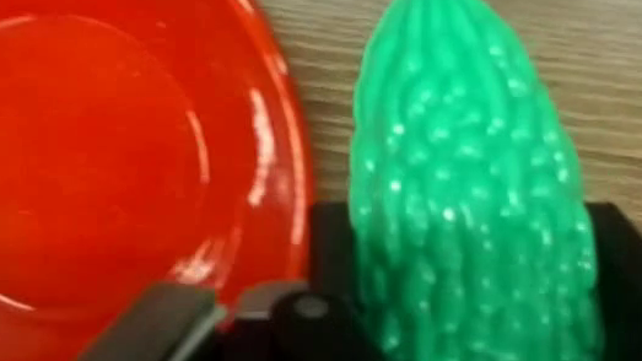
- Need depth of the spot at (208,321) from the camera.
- Approximately 121 mm
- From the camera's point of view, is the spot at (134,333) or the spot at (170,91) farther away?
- The spot at (170,91)
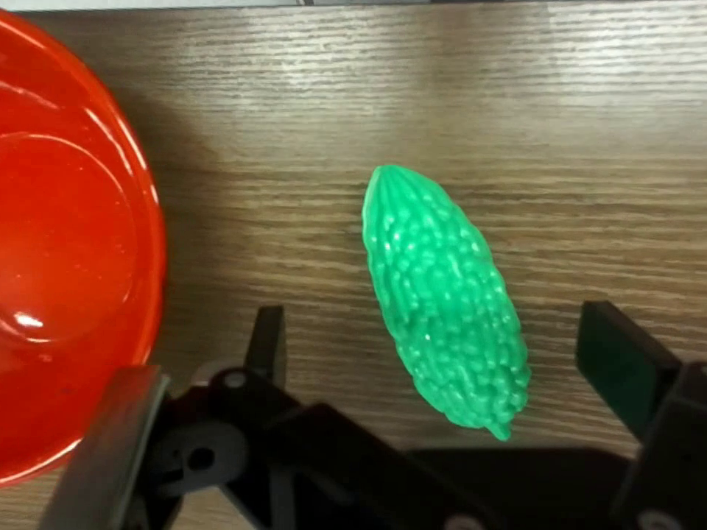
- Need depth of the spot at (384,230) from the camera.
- Approximately 189 mm
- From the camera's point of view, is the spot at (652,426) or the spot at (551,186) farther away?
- The spot at (551,186)
